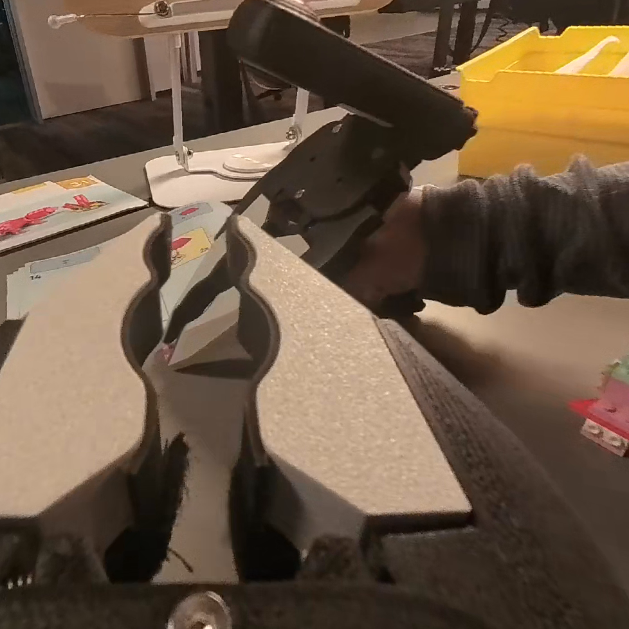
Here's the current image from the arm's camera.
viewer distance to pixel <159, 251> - 4.5 in
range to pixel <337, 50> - 8.1 in
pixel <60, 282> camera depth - 13.6 in
